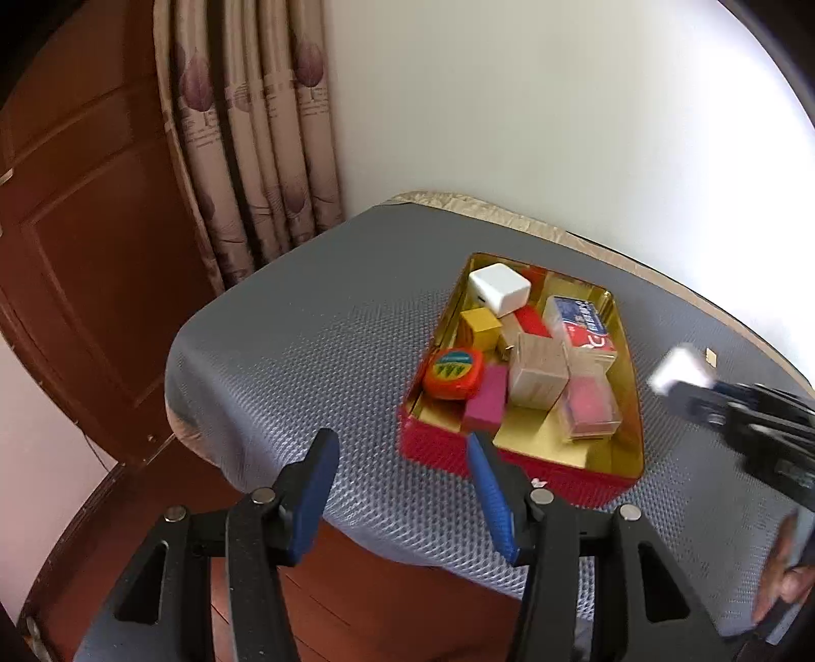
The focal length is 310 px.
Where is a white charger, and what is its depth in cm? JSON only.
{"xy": [499, 289], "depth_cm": 29.4}
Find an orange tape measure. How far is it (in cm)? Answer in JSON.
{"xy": [454, 373], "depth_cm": 24.7}
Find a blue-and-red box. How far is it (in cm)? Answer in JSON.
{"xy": [581, 324], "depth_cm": 28.2}
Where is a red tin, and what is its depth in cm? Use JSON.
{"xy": [573, 477], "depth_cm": 16.8}
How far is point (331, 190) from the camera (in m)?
0.76
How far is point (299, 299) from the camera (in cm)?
36.6
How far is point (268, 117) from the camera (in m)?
0.54
